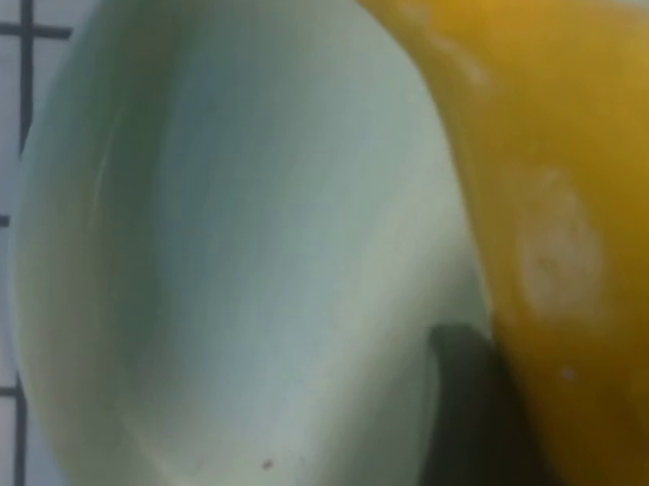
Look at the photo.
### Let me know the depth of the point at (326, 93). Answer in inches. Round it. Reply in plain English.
From the lens, the point at (326, 93) is about 8in away.

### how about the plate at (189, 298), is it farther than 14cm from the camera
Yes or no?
Yes.

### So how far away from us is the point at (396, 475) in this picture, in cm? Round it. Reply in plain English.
The point at (396, 475) is at a depth of 23cm.

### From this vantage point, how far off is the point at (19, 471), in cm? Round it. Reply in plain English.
The point at (19, 471) has a depth from the camera of 23cm.

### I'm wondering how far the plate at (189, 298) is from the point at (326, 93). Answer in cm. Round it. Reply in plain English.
Measured in 3D, the distance from the point at (326, 93) to the plate at (189, 298) is 6cm.

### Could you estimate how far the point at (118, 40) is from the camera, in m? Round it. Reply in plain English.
The point at (118, 40) appears at a camera distance of 0.19m.

